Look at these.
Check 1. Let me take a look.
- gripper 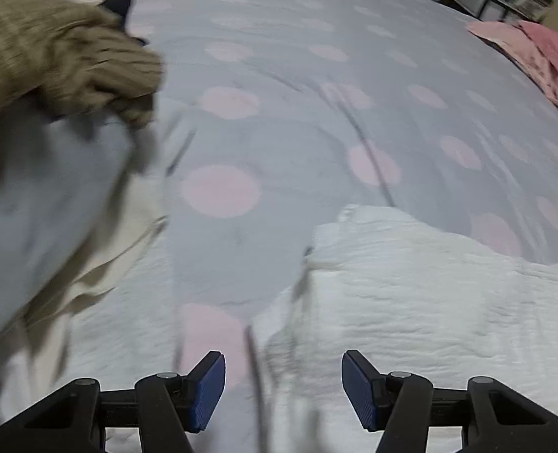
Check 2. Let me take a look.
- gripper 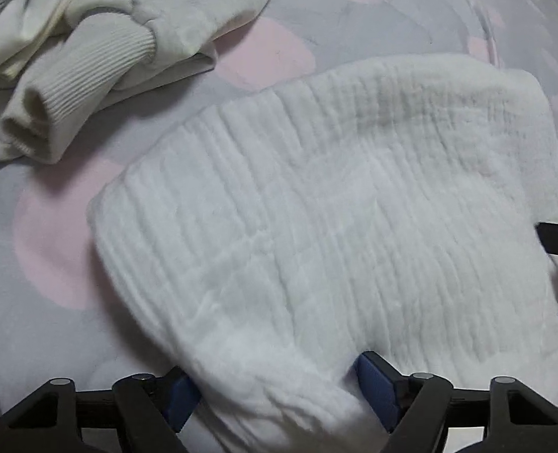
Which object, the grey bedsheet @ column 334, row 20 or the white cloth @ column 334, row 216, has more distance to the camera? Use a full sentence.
Between the grey bedsheet @ column 334, row 20 and the white cloth @ column 334, row 216, the one lying at greater depth is the grey bedsheet.
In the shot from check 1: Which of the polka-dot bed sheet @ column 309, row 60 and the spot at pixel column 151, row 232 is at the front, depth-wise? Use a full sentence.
Checking the polka-dot bed sheet @ column 309, row 60 against the spot at pixel column 151, row 232, the one with less depth is the spot at pixel column 151, row 232.
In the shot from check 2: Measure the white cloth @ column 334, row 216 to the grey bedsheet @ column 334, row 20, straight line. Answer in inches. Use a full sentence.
Taking depth into account, the white cloth @ column 334, row 216 and the grey bedsheet @ column 334, row 20 are 7 inches apart.
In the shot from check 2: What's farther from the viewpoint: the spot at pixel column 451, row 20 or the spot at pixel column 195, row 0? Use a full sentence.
Seen from the camera, of the spot at pixel column 451, row 20 and the spot at pixel column 195, row 0 the further one is the spot at pixel column 451, row 20.
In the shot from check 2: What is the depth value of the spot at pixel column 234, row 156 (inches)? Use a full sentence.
The depth at the spot at pixel column 234, row 156 is 5 inches.
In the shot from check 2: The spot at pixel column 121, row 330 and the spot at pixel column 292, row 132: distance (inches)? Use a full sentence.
Between the spot at pixel column 121, row 330 and the spot at pixel column 292, row 132, the distance is 4 inches.
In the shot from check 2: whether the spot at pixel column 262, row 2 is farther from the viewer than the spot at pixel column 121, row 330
Yes
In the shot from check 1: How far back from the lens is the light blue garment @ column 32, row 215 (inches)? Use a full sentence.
The light blue garment @ column 32, row 215 has a depth from the camera of 6 inches.
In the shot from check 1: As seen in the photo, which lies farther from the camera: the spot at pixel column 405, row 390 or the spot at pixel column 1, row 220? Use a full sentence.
Checking the spot at pixel column 405, row 390 against the spot at pixel column 1, row 220, the farther from the camera turns out to be the spot at pixel column 1, row 220.
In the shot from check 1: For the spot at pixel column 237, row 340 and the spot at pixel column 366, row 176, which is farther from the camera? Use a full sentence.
Of the spot at pixel column 237, row 340 and the spot at pixel column 366, row 176, the more distant from the viewpoint is the spot at pixel column 366, row 176.
